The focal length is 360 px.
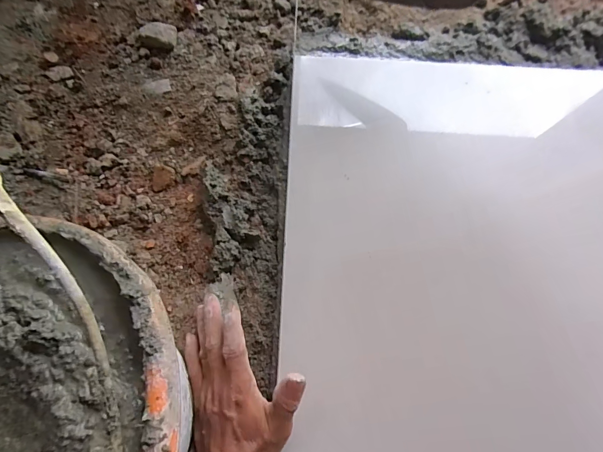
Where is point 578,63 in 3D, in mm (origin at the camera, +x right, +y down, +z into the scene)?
(365, -215, 479)

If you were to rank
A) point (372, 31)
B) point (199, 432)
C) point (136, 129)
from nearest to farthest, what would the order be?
point (199, 432) → point (136, 129) → point (372, 31)

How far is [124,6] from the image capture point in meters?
0.50

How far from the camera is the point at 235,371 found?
12.65 inches

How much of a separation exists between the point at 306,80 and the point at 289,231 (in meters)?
0.19

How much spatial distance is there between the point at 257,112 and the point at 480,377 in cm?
41.3

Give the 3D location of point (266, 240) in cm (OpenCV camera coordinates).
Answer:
(-3.9, 1.6, 40.9)

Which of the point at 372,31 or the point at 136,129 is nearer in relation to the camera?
the point at 136,129

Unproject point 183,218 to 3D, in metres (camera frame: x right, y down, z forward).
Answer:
(-0.145, -0.010, 0.445)

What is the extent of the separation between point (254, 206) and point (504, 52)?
15.21 inches

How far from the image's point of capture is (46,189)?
42.5 cm

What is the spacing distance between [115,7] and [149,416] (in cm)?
53.6

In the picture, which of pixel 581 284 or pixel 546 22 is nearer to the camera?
pixel 581 284

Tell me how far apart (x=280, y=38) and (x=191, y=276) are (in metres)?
0.33

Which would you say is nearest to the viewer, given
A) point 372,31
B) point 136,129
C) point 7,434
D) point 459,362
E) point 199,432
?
point 7,434

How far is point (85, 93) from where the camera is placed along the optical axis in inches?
18.32

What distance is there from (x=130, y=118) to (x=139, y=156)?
54mm

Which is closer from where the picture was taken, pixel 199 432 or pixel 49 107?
pixel 199 432

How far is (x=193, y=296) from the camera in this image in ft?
1.36

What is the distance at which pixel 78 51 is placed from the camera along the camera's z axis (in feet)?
1.56

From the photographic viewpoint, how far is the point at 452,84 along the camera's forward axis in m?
0.45

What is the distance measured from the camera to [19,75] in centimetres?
45.9

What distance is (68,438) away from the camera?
0.671 ft
